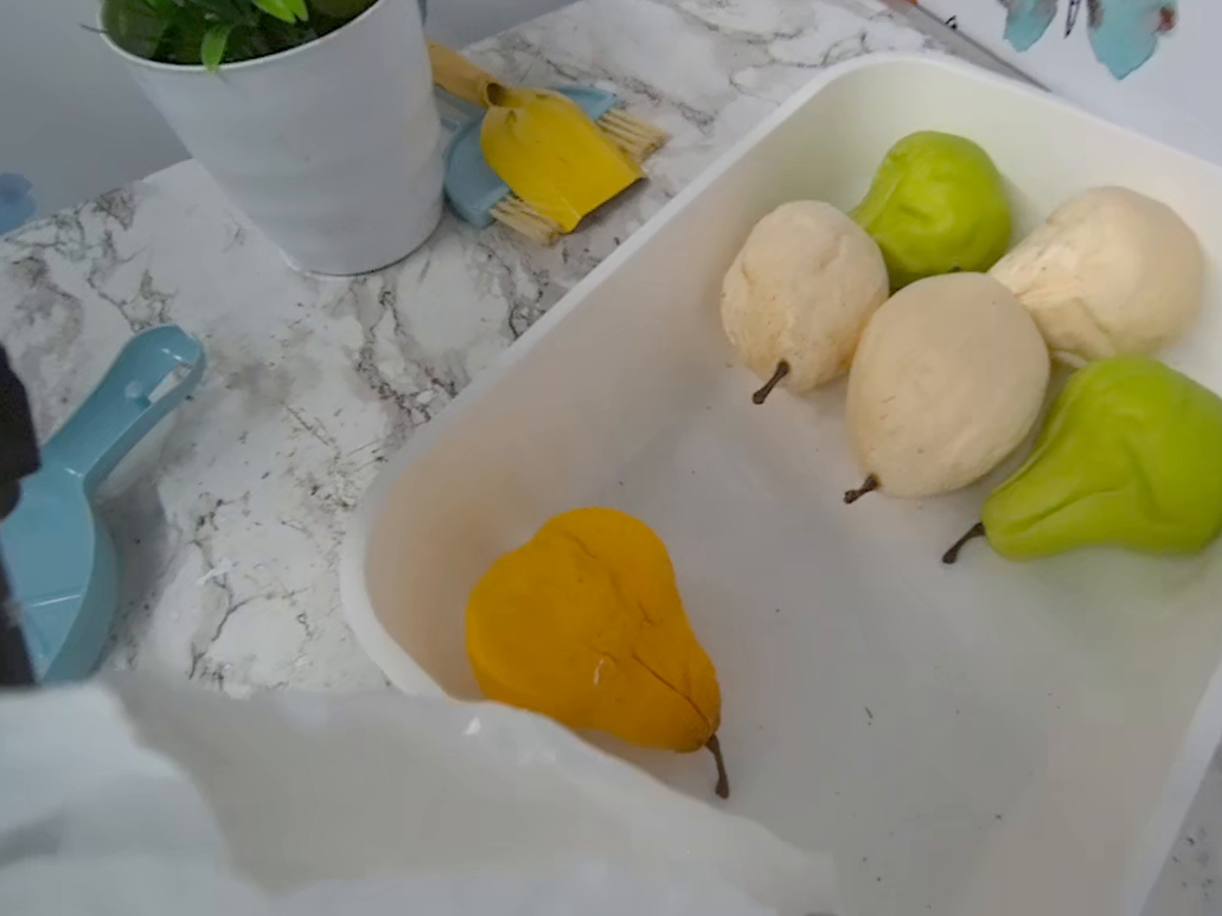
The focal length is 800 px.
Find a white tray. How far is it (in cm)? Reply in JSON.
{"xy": [979, 718], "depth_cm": 28.5}
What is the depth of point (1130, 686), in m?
0.291
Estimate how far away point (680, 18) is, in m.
0.532
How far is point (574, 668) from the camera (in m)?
0.244
